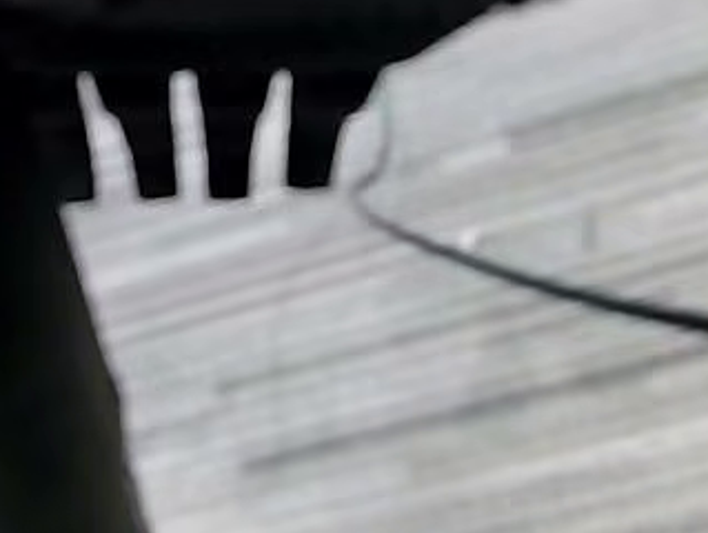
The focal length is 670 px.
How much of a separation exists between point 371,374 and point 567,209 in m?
0.25

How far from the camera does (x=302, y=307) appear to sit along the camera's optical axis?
2.033ft

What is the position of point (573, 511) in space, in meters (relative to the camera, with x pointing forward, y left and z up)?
(0.622, -0.175, -0.199)

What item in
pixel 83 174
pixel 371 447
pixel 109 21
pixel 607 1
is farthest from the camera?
pixel 607 1

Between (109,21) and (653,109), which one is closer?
(109,21)

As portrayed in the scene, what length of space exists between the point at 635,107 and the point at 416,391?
35.5cm

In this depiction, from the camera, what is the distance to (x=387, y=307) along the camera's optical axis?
2.056 feet

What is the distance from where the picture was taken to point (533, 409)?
0.64 meters

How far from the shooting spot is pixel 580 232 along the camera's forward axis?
2.257ft

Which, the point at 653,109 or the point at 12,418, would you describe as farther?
the point at 653,109

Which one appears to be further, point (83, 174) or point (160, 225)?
point (160, 225)

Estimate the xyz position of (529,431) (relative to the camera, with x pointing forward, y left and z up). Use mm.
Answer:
(636, -146, -140)

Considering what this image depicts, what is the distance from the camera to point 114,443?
0.09 metres

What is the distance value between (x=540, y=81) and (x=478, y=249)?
7.54 inches

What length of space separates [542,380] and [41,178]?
0.62m

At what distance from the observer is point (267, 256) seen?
63.0 cm

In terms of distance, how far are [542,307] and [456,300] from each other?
0.07m

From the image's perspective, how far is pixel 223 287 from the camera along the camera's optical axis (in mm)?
629

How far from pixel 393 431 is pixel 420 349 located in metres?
0.08

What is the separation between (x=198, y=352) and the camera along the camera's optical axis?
2.032 ft

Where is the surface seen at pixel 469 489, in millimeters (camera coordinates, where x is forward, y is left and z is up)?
(627, -94, -189)

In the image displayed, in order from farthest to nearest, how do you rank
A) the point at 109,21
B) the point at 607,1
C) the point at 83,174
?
the point at 607,1, the point at 83,174, the point at 109,21

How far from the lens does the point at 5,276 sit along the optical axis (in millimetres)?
63
